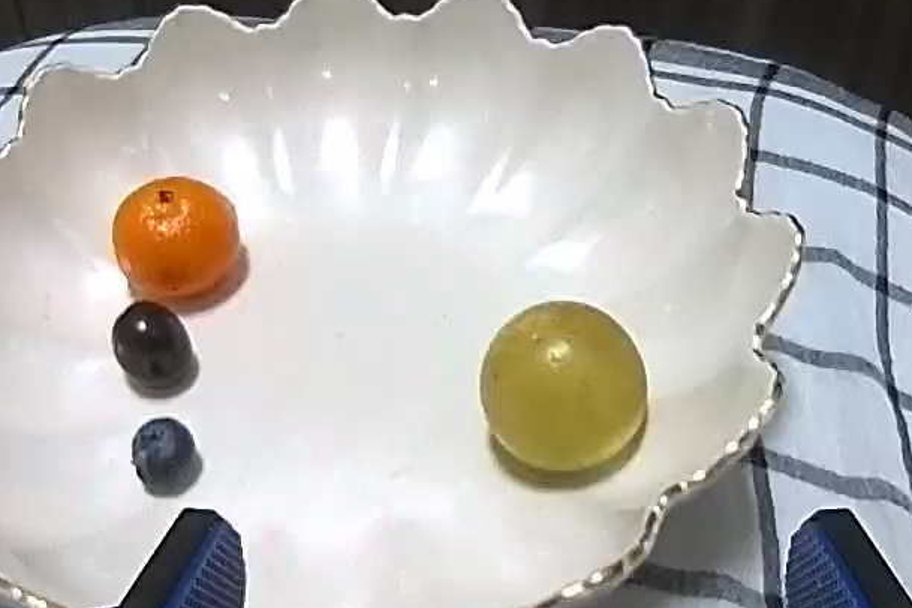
If the blueberry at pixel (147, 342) and the green grape at pixel (563, 396) were packed into a tray keeping their left-to-right order from the photo, which end would the blueberry go in, left or right?
Answer:
Left.
Of left or right, which half of the picture lacks the blueberry?
Answer:
Right.
